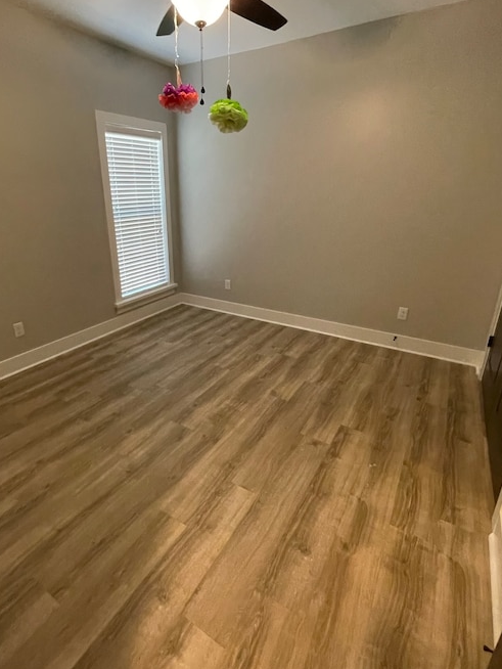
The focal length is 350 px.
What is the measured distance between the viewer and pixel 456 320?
121 inches

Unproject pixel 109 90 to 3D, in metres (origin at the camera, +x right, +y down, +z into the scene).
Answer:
(-1.26, -2.17, 2.88)

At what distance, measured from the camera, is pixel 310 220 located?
337 cm

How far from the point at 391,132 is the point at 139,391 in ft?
9.38

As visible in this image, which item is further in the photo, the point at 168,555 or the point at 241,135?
the point at 241,135

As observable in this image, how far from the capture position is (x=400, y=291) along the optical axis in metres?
3.21

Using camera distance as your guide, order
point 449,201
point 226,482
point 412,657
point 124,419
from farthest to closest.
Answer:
point 449,201
point 124,419
point 226,482
point 412,657

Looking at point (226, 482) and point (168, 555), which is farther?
point (226, 482)

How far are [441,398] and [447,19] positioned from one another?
8.73ft

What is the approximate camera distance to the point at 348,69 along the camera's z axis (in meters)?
2.82

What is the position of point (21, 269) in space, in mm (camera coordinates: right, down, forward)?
(-1822, -519, 2595)

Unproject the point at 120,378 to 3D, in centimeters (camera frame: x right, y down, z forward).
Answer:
(-105, 35, 271)

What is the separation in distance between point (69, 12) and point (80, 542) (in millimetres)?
3343

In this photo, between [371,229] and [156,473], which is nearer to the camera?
[156,473]

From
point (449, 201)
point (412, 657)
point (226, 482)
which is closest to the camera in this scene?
point (412, 657)

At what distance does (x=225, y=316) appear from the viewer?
4.01m

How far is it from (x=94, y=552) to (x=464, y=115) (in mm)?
3532

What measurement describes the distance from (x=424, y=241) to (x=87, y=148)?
2.98m

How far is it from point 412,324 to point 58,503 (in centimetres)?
299

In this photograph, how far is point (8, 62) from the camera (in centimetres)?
219

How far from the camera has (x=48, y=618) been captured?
49.0 inches

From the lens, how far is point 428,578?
1482 mm

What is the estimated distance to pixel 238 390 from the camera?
2.61 meters
